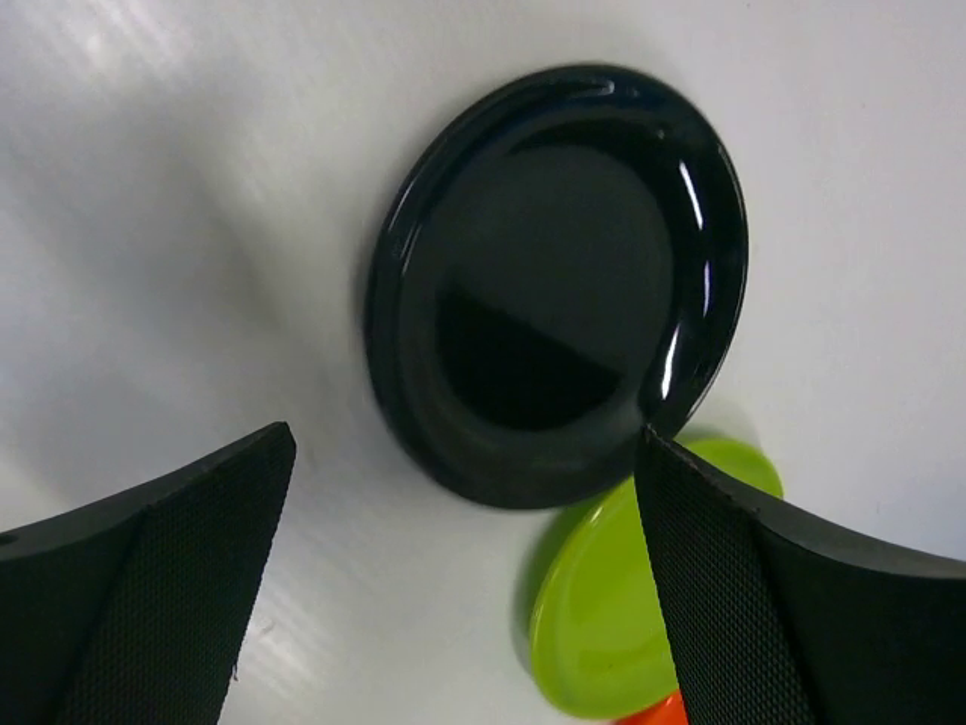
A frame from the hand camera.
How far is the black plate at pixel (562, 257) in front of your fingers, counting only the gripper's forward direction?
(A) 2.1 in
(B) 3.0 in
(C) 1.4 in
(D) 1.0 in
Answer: B
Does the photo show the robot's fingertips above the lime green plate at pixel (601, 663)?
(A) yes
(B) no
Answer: A
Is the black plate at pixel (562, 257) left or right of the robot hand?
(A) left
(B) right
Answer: B
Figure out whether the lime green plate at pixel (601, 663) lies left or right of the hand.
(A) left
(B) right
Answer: B
